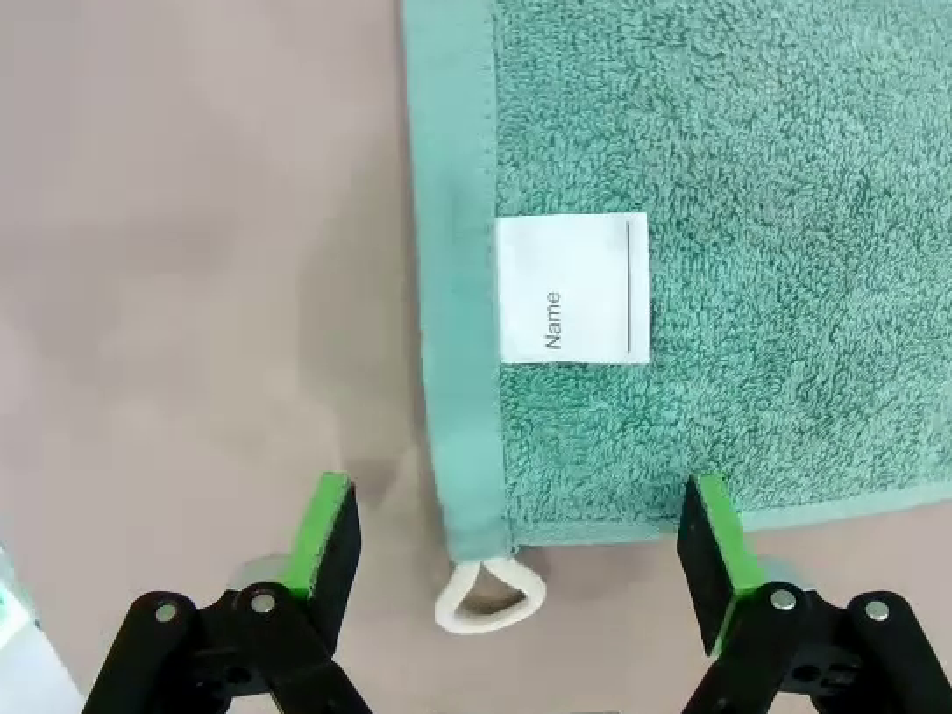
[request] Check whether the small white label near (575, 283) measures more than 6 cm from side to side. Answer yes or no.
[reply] No
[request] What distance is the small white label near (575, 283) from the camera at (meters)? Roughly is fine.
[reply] Approx. 0.13 m
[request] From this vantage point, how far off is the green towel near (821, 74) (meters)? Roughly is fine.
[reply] Approx. 0.12 m
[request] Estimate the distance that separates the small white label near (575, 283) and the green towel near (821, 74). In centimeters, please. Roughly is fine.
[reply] Approx. 7 cm
